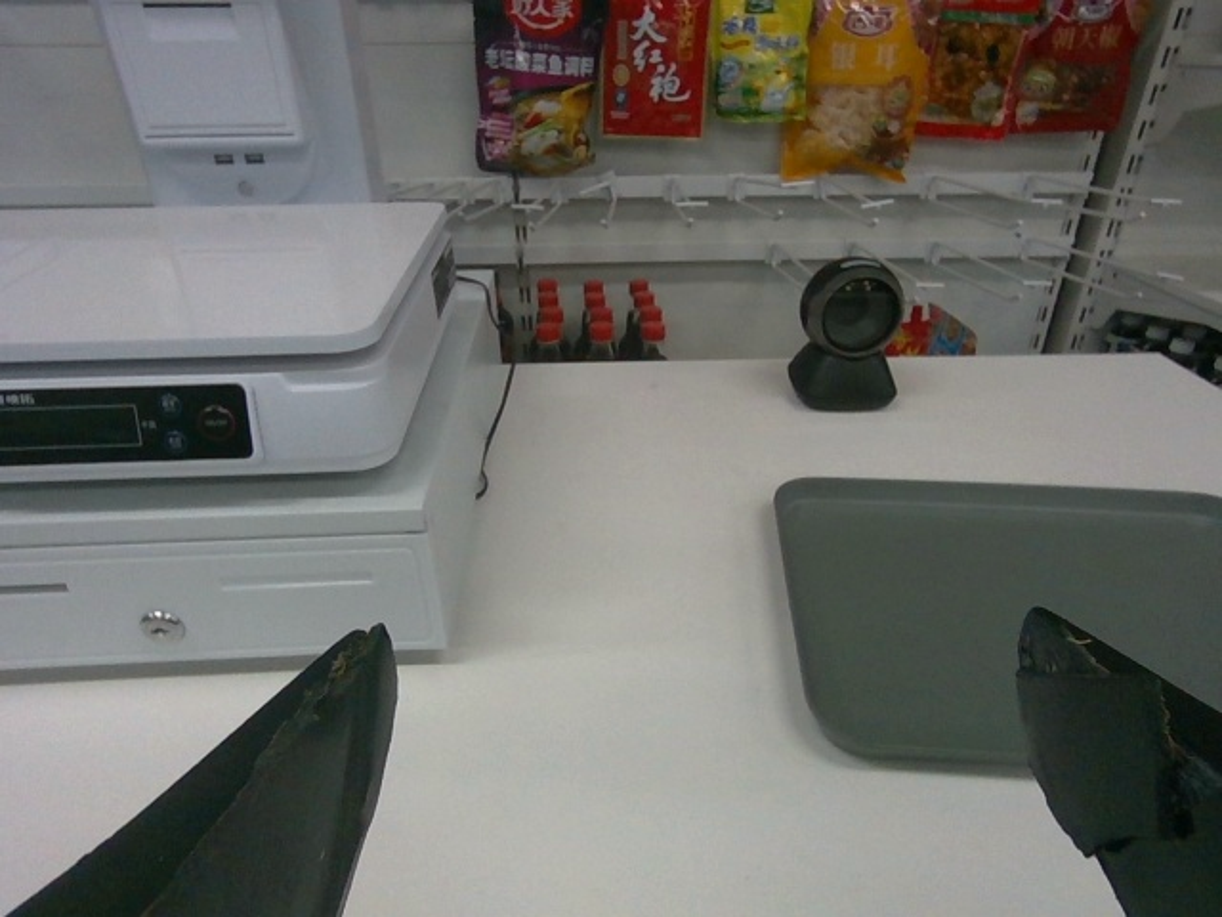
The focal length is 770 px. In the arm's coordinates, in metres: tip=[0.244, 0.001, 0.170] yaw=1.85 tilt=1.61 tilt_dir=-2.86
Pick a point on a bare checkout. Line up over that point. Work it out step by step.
Bare checkout: at (631, 575)
Where the gripper would land: below the image
Offset right in the image ≈ -0.005 m
Offset up in the image ≈ 0.329 m
Image right, in the arm's axes = (cos(yaw), sin(yaw)) = (cos(1.85), sin(1.85)) = (-0.276, 0.961)
Image up, in the arm's axes = (-sin(yaw), cos(yaw)) = (-0.961, -0.276)
Move = offset right × image right + offset up × image up = -0.005 × (-0.276, 0.961) + 0.329 × (-0.961, -0.276) = (-0.315, -0.096) m
Goal = tip + move = (0.244, 0.001) + (-0.315, -0.096) = (-0.071, -0.095) m
Distance to move = √((-0.315)² + (-0.096)²) = 0.329 m
Lined up before the move (within 0.02 m)? 0.329 ≥ 0.02, so no
